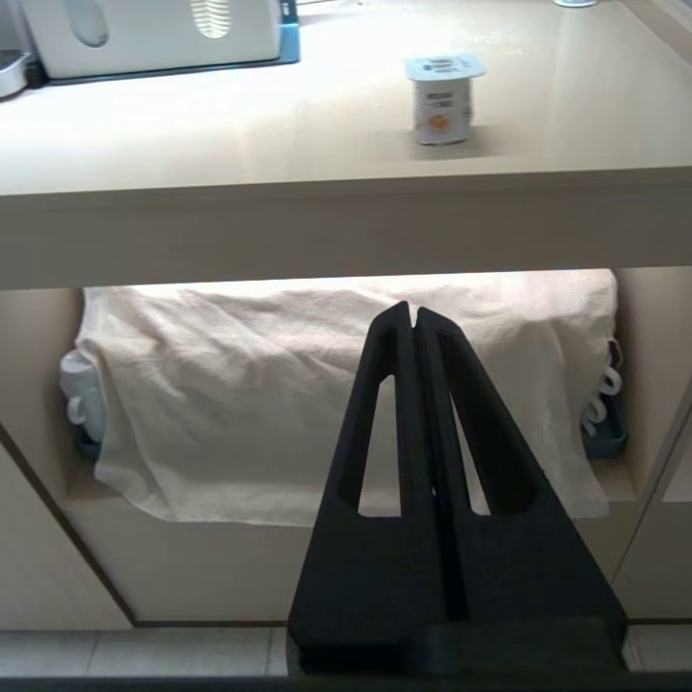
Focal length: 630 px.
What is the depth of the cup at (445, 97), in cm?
52.3
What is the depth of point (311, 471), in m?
0.883
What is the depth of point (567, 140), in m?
0.548
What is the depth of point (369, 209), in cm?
53.6
